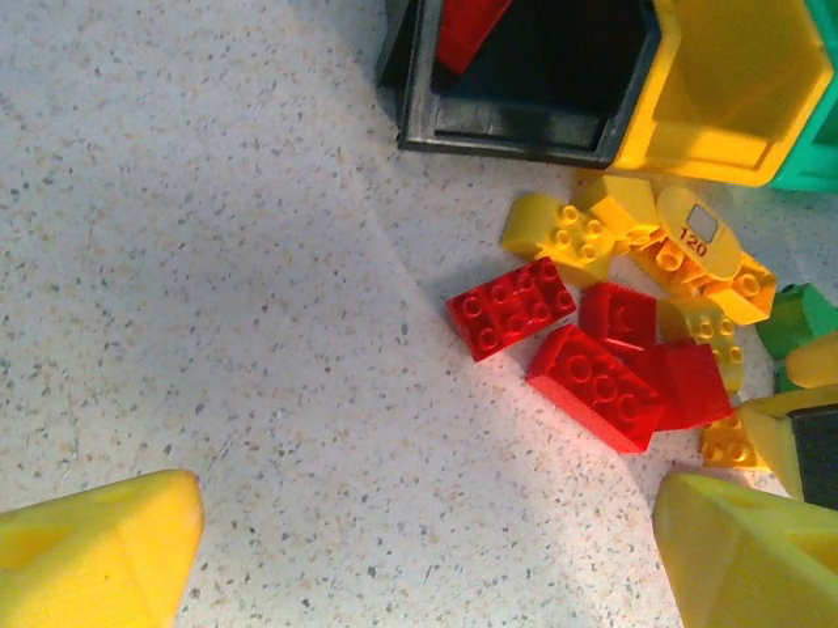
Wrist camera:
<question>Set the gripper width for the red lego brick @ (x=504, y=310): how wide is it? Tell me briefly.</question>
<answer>3.0cm wide.</answer>
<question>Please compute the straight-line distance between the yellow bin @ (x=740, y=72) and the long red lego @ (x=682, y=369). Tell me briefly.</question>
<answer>Best guess: 20.9cm.</answer>
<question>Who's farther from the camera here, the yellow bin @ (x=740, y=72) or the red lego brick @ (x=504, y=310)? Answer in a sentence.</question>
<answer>The more distant is the yellow bin.</answer>
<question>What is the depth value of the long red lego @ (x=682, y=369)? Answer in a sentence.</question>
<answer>The camera is 25.0cm from the long red lego @ (x=682, y=369).</answer>
